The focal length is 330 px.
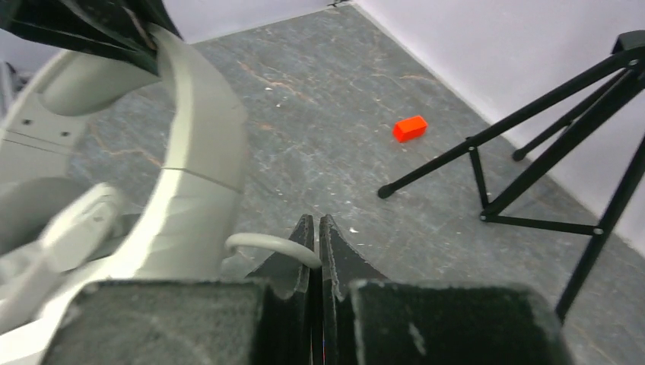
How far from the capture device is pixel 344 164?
1.727 feet

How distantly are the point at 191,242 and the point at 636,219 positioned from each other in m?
0.630

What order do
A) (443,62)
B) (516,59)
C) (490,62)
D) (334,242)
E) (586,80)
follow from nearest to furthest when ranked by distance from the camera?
(334,242) → (586,80) → (516,59) → (490,62) → (443,62)

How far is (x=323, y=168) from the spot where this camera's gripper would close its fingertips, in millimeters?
372

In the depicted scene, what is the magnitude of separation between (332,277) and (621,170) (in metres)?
0.599

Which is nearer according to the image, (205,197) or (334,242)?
(334,242)

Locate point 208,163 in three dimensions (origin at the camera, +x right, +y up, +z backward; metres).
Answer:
(-0.045, 0.008, -0.131)

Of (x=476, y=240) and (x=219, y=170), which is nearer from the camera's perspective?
(x=219, y=170)

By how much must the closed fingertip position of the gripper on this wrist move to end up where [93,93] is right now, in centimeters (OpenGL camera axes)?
(-13.8, 7.2, -5.1)

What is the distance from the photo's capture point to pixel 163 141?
1.708 feet

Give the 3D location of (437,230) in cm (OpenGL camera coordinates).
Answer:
(16.9, -6.7, -47.6)

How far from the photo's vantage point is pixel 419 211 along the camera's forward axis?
1.606 ft

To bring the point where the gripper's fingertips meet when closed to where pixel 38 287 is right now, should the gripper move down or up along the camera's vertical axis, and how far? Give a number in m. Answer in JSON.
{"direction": "down", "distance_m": 0.018}

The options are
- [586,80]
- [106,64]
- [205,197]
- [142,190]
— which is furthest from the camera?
[142,190]

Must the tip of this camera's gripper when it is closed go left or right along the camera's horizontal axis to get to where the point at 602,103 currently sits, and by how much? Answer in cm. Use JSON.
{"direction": "right", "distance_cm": 25.9}

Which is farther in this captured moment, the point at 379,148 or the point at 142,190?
the point at 379,148

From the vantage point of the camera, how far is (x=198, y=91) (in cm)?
13.9

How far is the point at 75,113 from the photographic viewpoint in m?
0.214

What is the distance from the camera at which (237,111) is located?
158mm

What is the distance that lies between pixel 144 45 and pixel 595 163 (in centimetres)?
62.3

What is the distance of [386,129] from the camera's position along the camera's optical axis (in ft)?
1.893

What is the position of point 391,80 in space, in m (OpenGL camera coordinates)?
(0.140, 0.204, -0.652)

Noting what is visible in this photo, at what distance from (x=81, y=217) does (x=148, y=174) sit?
409 millimetres

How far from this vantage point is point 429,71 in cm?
67.9

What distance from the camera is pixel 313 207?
478 mm

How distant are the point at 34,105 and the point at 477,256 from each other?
495mm
